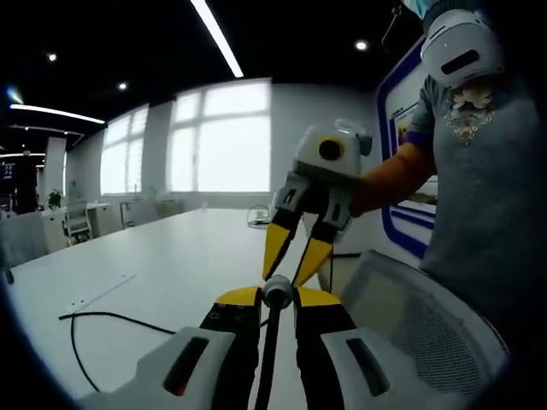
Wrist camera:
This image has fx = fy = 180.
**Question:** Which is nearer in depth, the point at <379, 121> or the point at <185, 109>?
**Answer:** the point at <379, 121>

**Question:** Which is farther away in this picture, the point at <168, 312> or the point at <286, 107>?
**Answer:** the point at <286, 107>

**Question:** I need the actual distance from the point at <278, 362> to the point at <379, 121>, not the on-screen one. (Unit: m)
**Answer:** 2.8 metres

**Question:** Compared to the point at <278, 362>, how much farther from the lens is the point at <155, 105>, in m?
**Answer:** 2.2 metres

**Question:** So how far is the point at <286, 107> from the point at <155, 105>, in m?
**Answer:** 2.5 metres

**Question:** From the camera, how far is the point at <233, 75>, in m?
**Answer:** 2.2 metres

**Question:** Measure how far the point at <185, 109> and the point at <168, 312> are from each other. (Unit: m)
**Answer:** 3.2 metres

